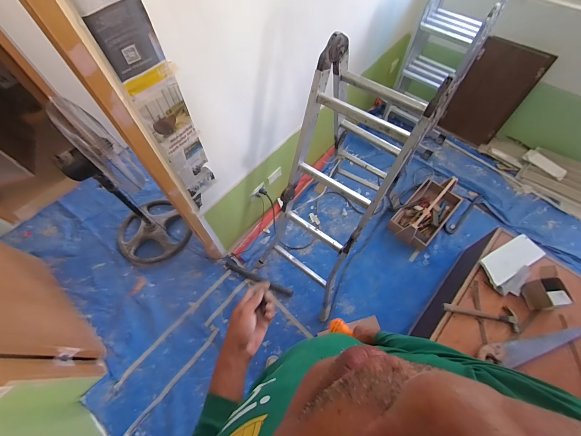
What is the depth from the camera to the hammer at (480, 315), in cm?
118.5
